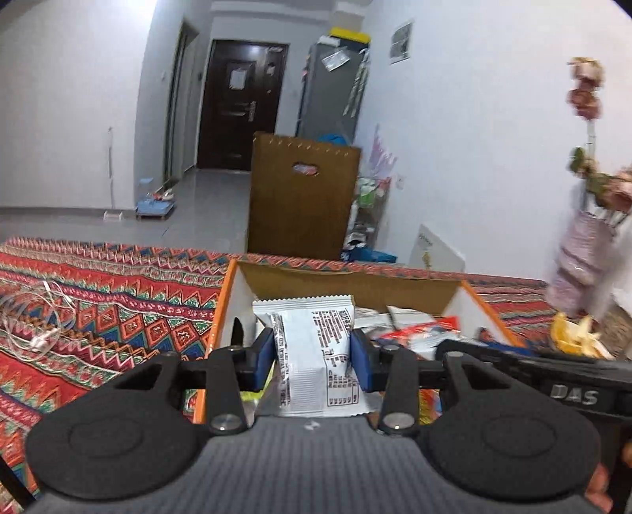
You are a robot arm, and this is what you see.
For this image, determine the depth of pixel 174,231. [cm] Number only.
221.3
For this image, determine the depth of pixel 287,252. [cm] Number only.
111.0
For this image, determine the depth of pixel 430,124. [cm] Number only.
139.4
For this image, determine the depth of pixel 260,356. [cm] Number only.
10.7
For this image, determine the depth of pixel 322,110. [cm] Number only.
256.9
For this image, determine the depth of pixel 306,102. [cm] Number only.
252.0
